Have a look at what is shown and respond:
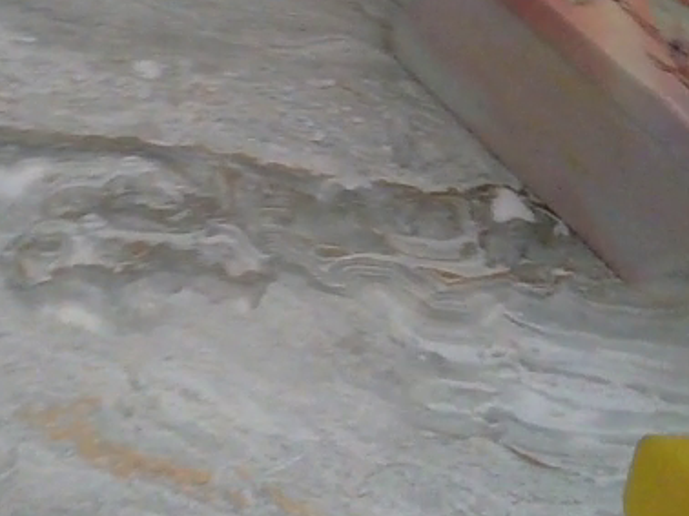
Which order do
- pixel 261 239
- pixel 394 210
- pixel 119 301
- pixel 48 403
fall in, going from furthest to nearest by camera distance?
pixel 394 210, pixel 261 239, pixel 119 301, pixel 48 403

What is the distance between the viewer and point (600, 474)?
31.3cm

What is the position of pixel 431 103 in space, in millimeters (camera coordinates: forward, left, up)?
(352, -42, 76)

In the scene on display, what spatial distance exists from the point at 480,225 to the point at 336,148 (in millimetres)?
75

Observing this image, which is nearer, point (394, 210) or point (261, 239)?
point (261, 239)

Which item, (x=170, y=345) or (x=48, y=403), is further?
(x=170, y=345)

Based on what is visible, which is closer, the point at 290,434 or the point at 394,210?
the point at 290,434

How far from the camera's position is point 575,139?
0.31 metres

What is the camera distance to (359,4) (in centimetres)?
35.9

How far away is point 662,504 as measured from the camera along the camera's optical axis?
0.09m

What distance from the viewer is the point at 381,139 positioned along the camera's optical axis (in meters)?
0.34

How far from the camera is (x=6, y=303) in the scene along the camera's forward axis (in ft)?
0.83

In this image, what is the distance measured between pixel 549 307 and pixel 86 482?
20.9 centimetres

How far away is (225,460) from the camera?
0.26 m

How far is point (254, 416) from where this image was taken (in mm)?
272

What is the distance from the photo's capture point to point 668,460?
9.2cm

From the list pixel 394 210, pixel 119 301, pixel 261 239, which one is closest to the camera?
pixel 119 301

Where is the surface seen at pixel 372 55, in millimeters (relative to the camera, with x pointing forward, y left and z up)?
(350, -14, 100)

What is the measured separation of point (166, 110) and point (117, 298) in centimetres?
8.7

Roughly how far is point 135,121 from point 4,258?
0.262 feet

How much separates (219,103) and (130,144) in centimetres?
4.6

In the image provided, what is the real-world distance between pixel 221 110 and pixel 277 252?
0.231ft

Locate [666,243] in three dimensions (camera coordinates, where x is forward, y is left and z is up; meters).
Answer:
(0.321, -0.136, 0.007)
